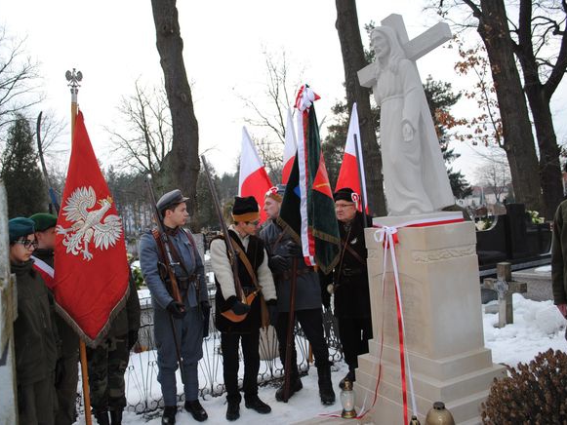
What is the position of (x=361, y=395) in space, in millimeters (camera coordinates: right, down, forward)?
(709, 1666, 4037)

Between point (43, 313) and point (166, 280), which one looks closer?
point (43, 313)

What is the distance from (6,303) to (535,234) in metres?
10.1

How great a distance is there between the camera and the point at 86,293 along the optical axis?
3377 mm

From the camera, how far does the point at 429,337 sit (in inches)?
137

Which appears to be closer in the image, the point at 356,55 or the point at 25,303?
the point at 25,303

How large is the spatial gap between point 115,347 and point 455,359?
2788 millimetres

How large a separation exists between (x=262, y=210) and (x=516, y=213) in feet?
19.7

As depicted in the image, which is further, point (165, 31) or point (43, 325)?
point (165, 31)

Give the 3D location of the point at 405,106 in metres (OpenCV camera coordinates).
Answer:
(1.09, -0.95, 3.98)

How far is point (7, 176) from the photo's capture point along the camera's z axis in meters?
24.2

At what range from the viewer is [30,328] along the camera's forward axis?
2717mm

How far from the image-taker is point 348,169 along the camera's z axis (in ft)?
20.1

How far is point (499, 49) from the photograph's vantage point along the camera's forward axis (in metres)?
12.7

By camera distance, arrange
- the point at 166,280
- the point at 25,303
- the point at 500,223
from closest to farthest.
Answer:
the point at 25,303, the point at 166,280, the point at 500,223

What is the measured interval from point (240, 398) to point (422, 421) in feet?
5.32

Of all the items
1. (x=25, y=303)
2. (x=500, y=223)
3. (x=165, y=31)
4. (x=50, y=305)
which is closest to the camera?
(x=25, y=303)

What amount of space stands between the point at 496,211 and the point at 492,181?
5975 cm

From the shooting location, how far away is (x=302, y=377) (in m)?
4.94

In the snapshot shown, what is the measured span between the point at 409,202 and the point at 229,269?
172cm

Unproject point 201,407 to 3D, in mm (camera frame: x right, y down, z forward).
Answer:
(-758, 1808, 4055)

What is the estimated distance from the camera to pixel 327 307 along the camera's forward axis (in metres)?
5.24

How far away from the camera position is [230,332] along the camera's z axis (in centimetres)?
400
